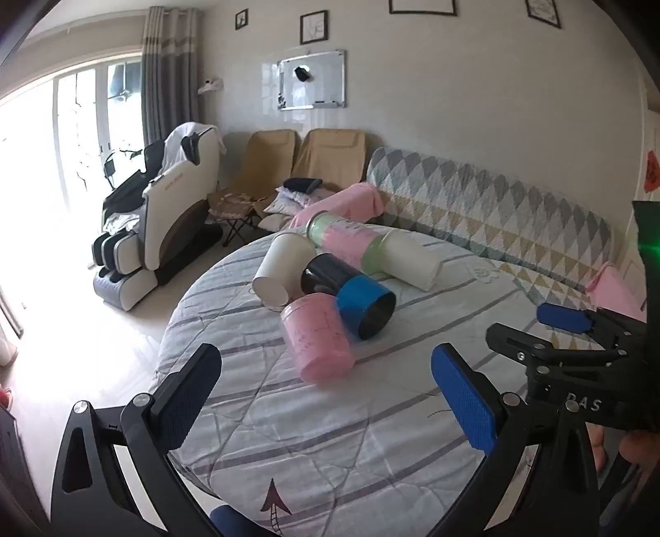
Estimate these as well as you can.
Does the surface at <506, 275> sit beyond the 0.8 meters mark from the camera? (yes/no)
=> No
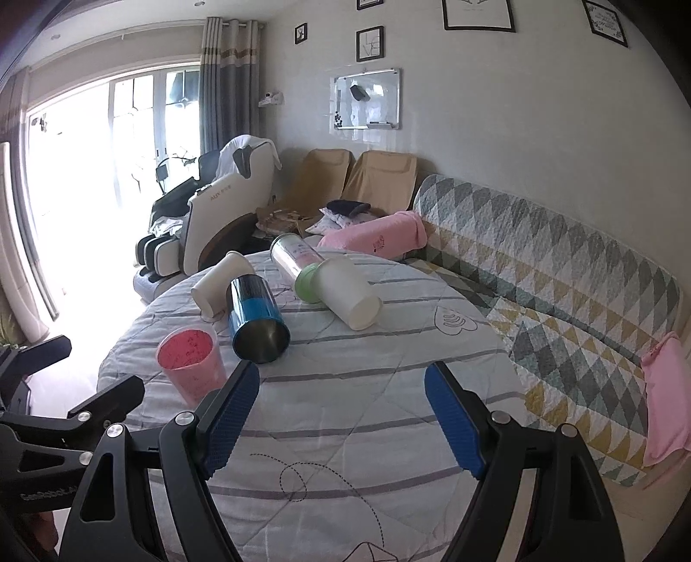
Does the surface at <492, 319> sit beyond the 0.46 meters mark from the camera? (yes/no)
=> Yes
